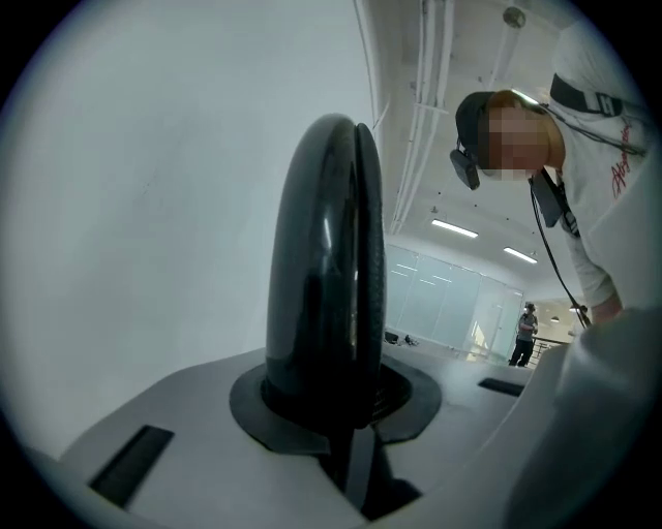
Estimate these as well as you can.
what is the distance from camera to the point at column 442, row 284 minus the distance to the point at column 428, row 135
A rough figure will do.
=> In this image, the point at column 442, row 284 is behind the point at column 428, row 135 by roughly 2.5 meters.
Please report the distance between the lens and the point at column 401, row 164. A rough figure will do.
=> From the lens, the point at column 401, row 164 is about 2.7 meters away.
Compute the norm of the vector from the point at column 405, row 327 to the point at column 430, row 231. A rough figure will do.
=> In the real scene, the point at column 405, row 327 and the point at column 430, row 231 are separated by 2.8 meters, point to point.
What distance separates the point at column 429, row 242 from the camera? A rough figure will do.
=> The camera depth at the point at column 429, row 242 is 4.0 meters.
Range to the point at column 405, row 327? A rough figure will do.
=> The distance from the camera to the point at column 405, row 327 comes out to 3.9 meters.
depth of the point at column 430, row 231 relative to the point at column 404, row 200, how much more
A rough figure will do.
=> Along the depth axis, the point at column 430, row 231 lies beyond the point at column 404, row 200 by 1.3 meters.
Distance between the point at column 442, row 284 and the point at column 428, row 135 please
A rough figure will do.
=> The distance from the point at column 442, row 284 to the point at column 428, row 135 is 3.8 meters.
